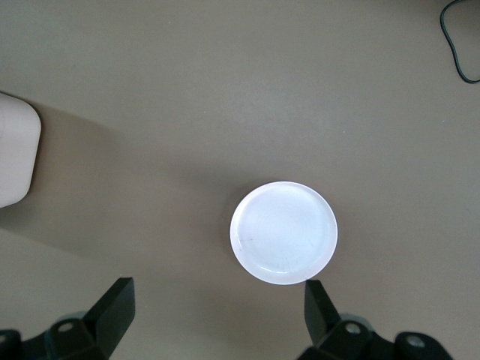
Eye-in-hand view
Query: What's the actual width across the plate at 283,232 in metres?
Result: 0.182
